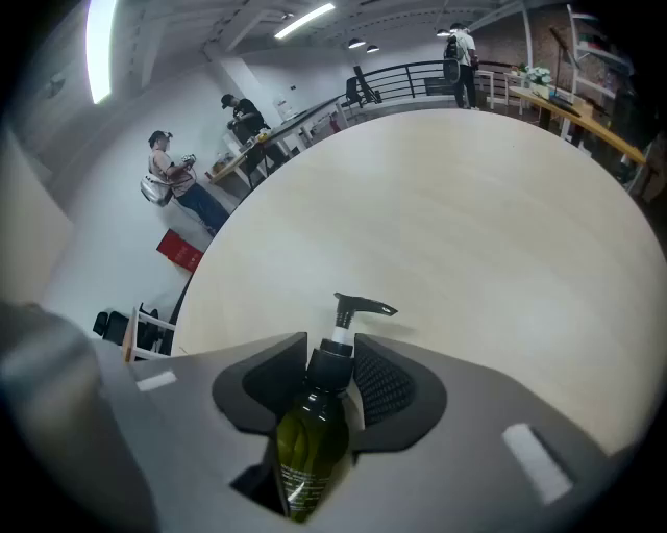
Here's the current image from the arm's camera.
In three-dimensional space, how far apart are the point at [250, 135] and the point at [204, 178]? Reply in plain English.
Straight-line distance, the point at [250, 135] to the point at [204, 178]: 0.82 metres.
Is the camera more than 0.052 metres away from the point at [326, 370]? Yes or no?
Yes.
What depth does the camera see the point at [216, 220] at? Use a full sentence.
The camera sees the point at [216, 220] at a depth of 1.41 metres.
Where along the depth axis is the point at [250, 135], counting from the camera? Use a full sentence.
The point at [250, 135] is at a depth of 1.55 metres.
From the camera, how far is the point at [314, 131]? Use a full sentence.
The z-distance from the camera to the point at [314, 131] is 2.42 metres.
